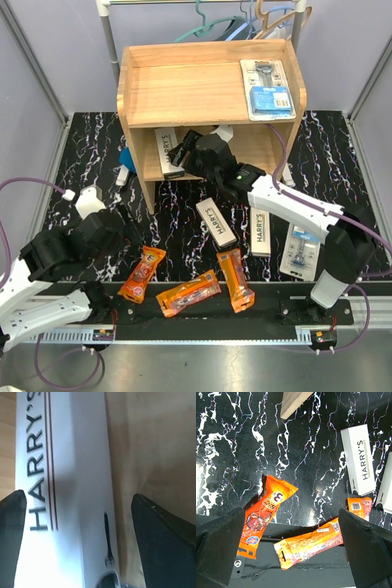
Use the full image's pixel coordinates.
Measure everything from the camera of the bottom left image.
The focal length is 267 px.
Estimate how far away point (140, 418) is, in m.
0.16
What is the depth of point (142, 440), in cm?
15.6
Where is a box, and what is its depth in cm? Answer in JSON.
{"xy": [63, 456], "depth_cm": 15.2}
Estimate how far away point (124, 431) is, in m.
0.17
